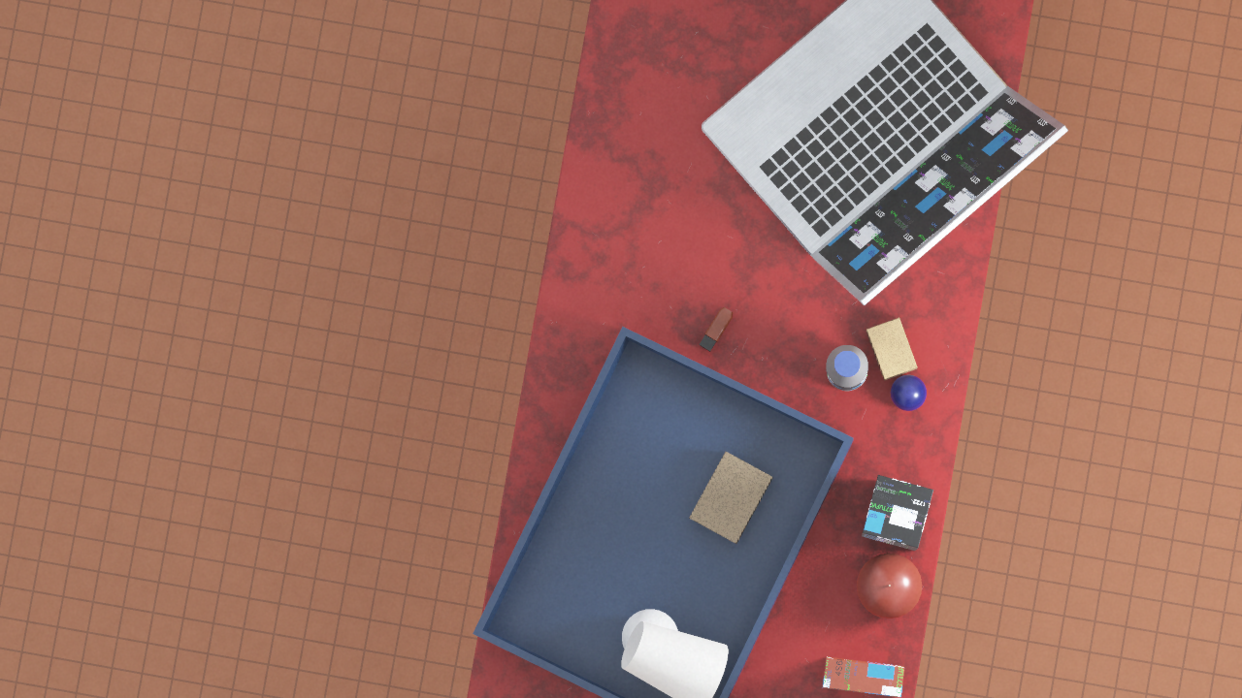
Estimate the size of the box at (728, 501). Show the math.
Physical size ≈ 8.9 cm
Opposite edges: (712, 531), (749, 464)
Size in the image = √((749 − 712)² + (531 − 464)²) = 77 px
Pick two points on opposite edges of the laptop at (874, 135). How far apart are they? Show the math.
Physical size ≈ 30.7 cm
Opposite edges: (778, 218), (975, 49)
Size in the image = √((975 − 778)² + (218 − 49)²) = 260 px
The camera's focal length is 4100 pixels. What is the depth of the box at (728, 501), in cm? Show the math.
Depth = focal length × physical size / size in the image = 4100 × 8.9 / 77 = 473.9 cm
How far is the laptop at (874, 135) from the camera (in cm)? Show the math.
Depth = focal length × physical size / size in the image = 4100 × 30.7 / 260 = 484.1 cm
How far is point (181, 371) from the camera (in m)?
5.580
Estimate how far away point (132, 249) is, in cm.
559.5
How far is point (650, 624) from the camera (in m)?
4.742
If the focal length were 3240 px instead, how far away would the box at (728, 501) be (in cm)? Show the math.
Depth = focal length × physical size / size in the image = 3240 × 8.9 / 77 = 374.5 cm
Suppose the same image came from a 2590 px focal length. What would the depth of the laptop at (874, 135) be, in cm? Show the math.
Depth = focal length × physical size / size in the image = 2590 × 30.7 / 260 = 305.8 cm
